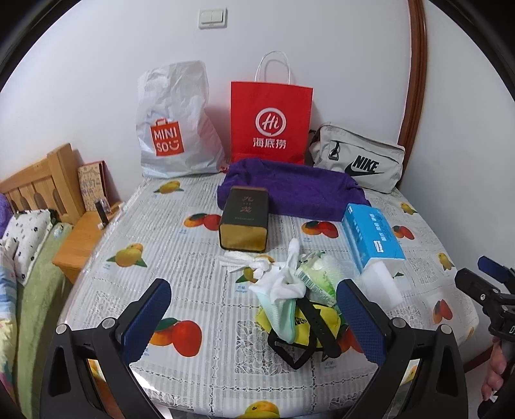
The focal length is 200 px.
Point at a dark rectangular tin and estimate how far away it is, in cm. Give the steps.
Position in the image: (245, 219)
Opposite edges: (221, 217), (268, 221)
Apparent size = sqrt((268 - 221)^2 + (221 - 217)^2) = 47 px
True size: about 7.8 cm
Distance = focal length * true size / apparent size = 200 * 7.8 / 47 = 33.2 cm
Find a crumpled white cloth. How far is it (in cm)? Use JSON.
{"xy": [283, 280], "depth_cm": 24.7}
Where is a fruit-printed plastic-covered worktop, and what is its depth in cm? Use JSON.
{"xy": [180, 245], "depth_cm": 35.3}
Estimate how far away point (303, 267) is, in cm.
26.8
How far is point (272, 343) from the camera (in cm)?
20.5
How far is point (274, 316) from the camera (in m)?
0.207
